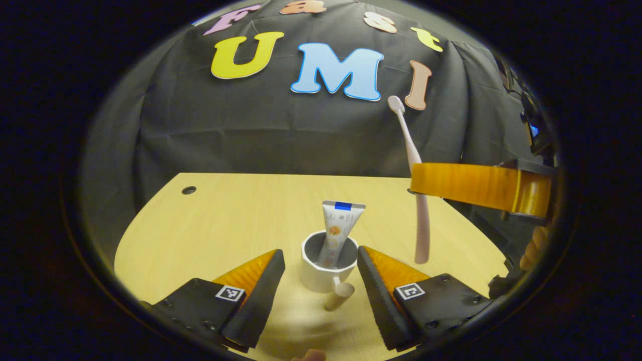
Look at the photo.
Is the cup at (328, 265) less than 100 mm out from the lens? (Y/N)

N

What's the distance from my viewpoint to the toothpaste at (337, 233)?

about 19.5 cm

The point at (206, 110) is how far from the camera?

about 48.3 cm

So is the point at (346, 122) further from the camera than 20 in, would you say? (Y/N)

Y

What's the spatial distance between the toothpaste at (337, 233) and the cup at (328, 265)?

about 8.3 cm

